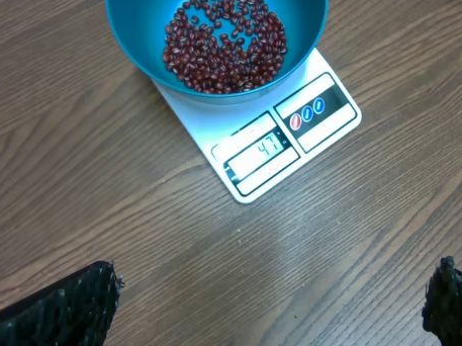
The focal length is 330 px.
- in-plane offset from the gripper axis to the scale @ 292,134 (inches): 0.5 to the right / 1.6 down
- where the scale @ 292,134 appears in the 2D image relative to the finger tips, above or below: above
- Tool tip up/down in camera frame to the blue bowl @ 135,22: up
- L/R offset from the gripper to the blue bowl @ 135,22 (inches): 4.6 to the left
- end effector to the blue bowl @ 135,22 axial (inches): 8.7
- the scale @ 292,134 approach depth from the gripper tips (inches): 9.0
